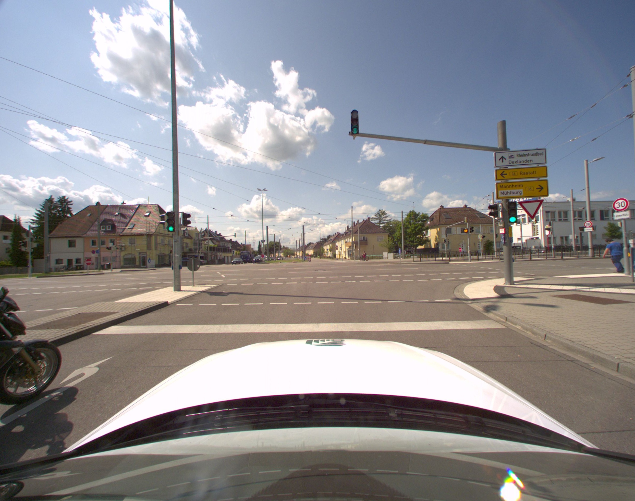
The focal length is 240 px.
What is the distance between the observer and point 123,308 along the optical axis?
6.16m

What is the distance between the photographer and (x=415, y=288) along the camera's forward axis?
30.4ft

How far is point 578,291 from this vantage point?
718cm

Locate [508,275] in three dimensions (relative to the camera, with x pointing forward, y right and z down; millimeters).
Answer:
(11917, 9352, 1315)

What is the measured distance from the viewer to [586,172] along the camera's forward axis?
21.6m

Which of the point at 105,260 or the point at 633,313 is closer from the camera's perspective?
the point at 633,313

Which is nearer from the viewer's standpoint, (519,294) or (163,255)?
(519,294)

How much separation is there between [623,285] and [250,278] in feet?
48.9

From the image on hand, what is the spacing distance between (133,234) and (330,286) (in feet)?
158

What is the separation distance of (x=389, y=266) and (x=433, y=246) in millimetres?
33544

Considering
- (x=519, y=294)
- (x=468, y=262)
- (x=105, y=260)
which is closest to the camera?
(x=519, y=294)

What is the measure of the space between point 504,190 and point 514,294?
410 cm

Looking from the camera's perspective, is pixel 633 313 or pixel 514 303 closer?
pixel 633 313

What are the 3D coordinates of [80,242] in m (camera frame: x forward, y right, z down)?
(43.35, -44.02, -1.14)

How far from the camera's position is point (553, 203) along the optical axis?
156 ft

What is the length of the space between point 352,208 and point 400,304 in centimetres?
4927

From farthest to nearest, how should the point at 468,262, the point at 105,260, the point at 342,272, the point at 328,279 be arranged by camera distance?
the point at 105,260 > the point at 468,262 > the point at 342,272 > the point at 328,279

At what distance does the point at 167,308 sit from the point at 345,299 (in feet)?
16.7

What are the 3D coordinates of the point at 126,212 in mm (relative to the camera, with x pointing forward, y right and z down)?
(47319, -38856, -7112)

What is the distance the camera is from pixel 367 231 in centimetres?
5976

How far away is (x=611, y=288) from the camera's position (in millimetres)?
7420

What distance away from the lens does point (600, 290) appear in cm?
713

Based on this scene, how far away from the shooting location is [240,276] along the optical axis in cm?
1475
